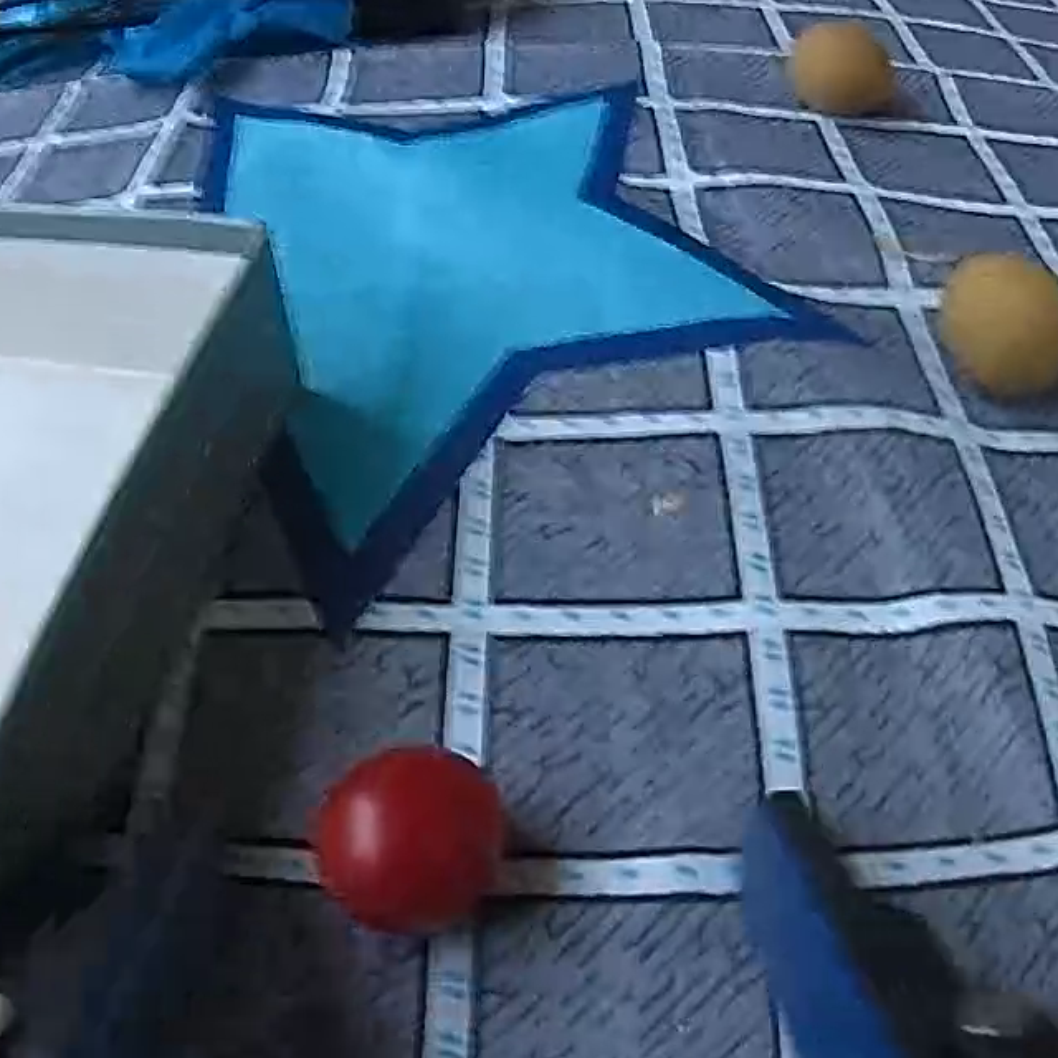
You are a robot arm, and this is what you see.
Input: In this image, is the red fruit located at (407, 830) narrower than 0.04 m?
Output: yes
